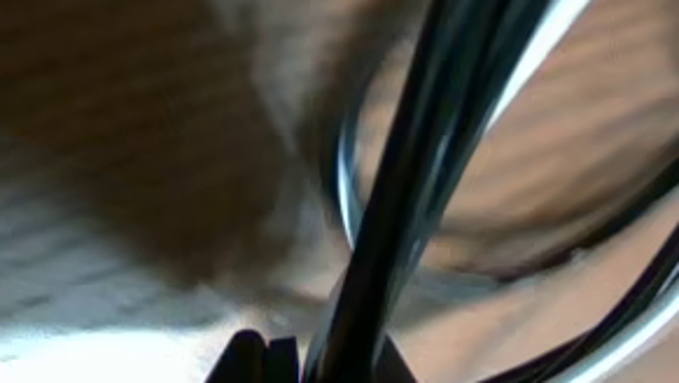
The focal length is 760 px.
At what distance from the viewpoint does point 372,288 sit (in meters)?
0.09

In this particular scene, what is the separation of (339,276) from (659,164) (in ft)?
0.23

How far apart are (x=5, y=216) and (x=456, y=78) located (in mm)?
51

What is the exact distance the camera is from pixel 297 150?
0.09 metres

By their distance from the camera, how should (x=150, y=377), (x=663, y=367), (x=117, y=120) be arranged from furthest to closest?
(x=663, y=367)
(x=150, y=377)
(x=117, y=120)

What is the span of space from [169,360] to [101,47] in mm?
50

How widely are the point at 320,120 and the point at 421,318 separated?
2.18 inches

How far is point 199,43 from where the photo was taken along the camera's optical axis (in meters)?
0.07

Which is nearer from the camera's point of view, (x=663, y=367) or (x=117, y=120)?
(x=117, y=120)

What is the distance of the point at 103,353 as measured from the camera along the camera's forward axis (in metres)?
0.10

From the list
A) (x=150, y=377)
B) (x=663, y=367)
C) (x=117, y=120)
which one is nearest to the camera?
(x=117, y=120)

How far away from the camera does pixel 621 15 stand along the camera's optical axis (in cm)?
11.0

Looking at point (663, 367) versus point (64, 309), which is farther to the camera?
point (663, 367)

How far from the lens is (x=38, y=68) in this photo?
0.07 meters

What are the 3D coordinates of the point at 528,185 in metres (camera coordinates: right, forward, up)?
(0.031, 0.126, 0.001)

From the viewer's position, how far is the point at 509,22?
8.8 cm

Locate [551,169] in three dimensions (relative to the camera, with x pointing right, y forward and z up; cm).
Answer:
(3.5, 12.7, 0.4)

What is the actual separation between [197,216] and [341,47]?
26 mm

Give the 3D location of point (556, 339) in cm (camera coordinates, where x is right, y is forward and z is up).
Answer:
(4.8, 17.3, -3.2)

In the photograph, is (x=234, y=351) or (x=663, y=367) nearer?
(x=234, y=351)

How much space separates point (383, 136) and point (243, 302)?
30 mm

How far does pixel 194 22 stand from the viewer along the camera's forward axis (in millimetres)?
72

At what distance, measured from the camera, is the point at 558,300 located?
0.16 m
